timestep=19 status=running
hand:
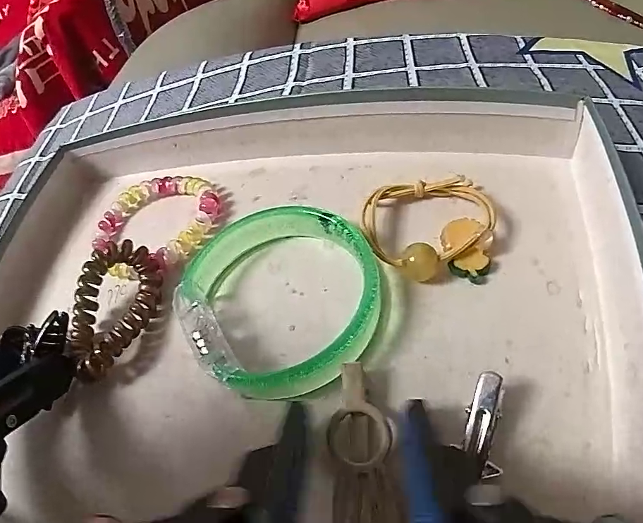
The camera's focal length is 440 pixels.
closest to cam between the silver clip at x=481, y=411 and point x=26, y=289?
silver clip at x=481, y=411
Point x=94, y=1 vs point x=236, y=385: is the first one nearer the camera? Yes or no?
No.
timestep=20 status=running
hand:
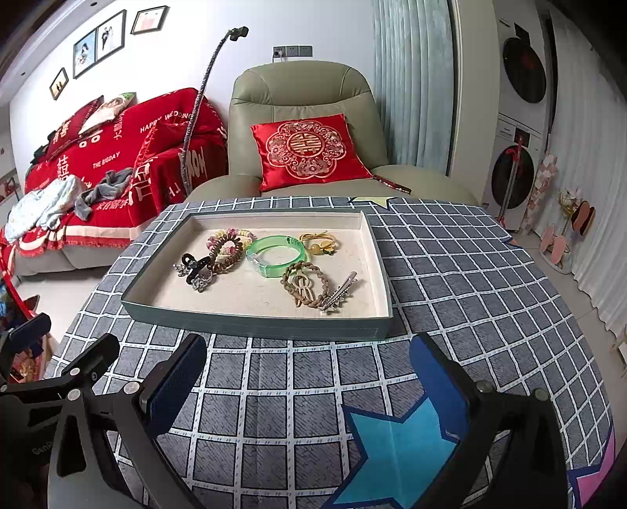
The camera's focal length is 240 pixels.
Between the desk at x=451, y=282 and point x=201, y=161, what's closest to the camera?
desk at x=451, y=282
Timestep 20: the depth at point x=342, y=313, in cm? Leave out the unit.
24.1
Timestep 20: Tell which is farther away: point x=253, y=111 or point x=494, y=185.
point x=494, y=185
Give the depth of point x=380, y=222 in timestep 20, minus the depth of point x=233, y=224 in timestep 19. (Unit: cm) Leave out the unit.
21.9
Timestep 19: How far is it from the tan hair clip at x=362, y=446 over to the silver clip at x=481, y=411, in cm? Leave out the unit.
3.7
